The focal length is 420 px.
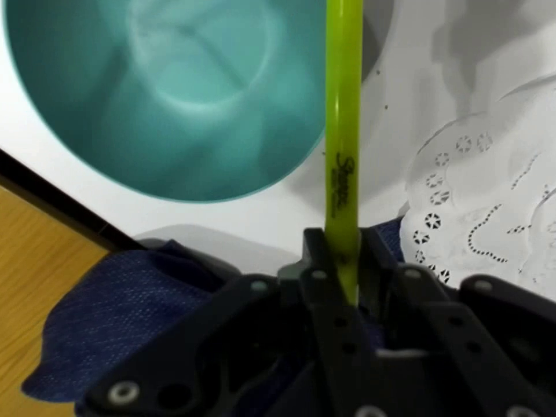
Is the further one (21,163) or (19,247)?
(19,247)

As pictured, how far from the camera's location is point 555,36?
0.284m

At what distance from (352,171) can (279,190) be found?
0.211m

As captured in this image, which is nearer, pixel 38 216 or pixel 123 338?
pixel 123 338

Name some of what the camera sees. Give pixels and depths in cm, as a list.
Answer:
- yellow pen (344, 98): 14.6 cm

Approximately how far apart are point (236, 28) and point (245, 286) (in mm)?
205

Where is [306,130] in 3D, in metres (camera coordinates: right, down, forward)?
(0.018, -0.049, 0.268)

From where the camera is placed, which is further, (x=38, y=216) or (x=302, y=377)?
(x=38, y=216)

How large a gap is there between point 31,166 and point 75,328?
13.8 centimetres

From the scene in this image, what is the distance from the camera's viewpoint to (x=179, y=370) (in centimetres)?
8.8

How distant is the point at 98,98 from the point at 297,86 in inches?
5.04

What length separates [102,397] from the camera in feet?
0.259

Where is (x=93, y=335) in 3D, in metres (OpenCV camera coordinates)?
(-0.148, 0.102, 0.336)

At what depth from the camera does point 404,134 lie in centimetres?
32.9

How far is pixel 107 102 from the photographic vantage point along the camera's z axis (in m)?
0.272

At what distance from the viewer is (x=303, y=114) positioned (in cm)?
27.4

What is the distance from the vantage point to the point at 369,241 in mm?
156

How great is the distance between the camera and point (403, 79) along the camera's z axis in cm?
30.1
